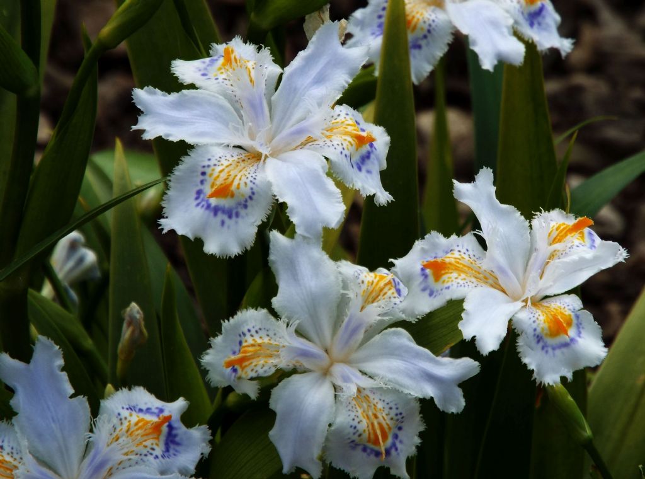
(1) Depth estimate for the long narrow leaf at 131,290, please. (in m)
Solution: roughly 0.35 meters
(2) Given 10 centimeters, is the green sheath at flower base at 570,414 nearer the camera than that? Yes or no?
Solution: no
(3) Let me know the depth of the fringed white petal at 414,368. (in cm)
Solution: roughly 28 centimeters
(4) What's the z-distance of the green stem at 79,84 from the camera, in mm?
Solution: roughly 287 millimeters
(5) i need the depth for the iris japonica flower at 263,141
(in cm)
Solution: roughly 29 centimeters
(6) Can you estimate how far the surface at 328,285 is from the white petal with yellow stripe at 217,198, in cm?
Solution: roughly 3 centimeters
